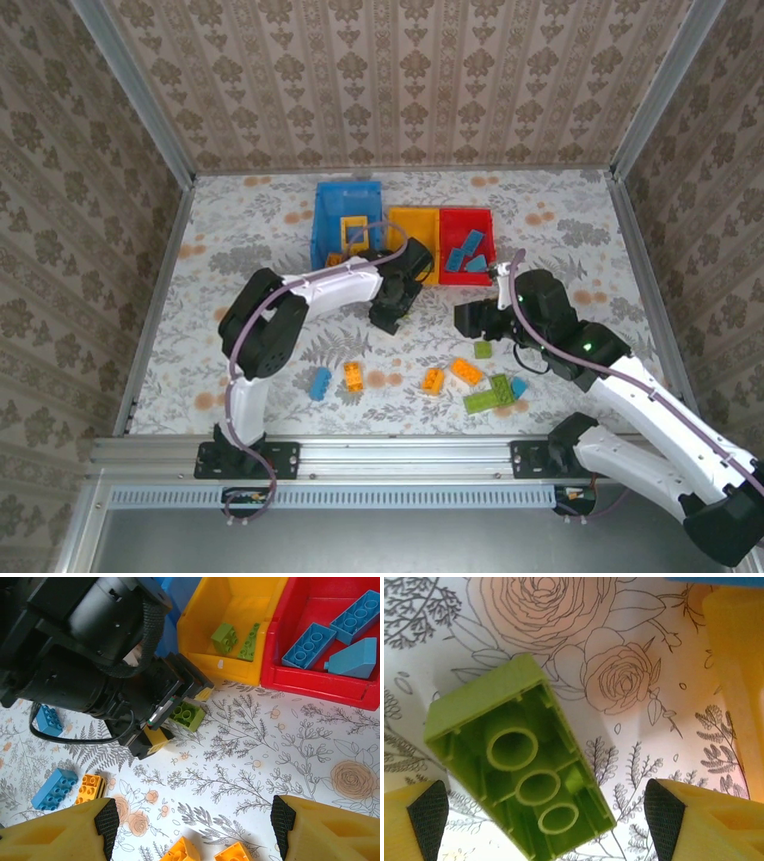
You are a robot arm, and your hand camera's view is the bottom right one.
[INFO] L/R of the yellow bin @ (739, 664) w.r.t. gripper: Right
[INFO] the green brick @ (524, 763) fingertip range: 1.0 inches
